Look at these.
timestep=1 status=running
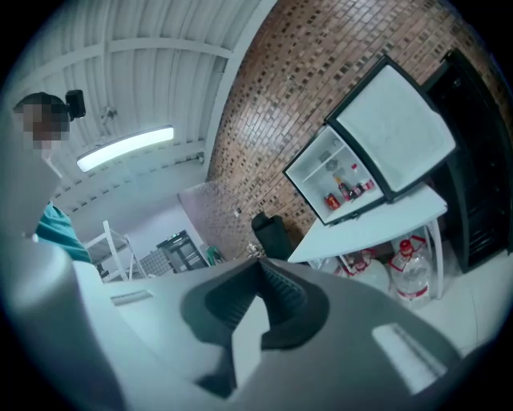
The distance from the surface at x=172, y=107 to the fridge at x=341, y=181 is 2019 millimeters.
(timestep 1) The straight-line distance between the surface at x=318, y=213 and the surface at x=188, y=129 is 2140 millimeters.
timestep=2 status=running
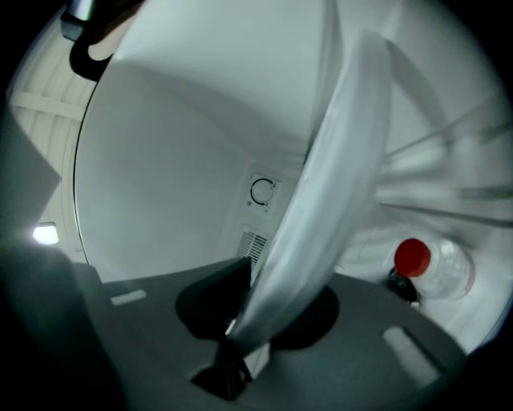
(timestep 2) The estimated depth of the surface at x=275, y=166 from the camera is 178 millimeters.
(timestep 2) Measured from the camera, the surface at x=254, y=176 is 192 millimeters away.
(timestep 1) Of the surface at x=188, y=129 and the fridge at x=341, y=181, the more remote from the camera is the surface at x=188, y=129.
